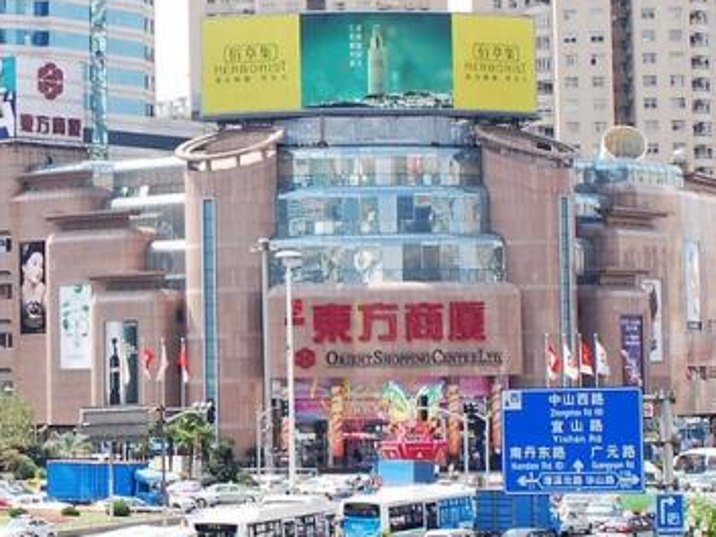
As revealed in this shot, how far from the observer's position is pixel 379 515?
2941 inches

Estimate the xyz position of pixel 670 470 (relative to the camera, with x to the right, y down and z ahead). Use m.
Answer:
(7.89, 5.12, 50.19)

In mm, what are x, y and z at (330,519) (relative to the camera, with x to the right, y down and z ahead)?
(-984, 8973, 70518)

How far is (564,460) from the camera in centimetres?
4999

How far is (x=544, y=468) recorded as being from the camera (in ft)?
164

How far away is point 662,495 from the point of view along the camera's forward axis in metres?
50.1

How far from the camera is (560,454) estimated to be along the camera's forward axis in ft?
164

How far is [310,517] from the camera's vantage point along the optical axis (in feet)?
222

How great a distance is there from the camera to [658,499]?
50.5 metres

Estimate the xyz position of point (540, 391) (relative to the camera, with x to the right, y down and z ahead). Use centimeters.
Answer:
(470, 318, 5122)

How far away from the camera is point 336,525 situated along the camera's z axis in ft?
244

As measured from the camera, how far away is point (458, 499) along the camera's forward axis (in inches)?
3144
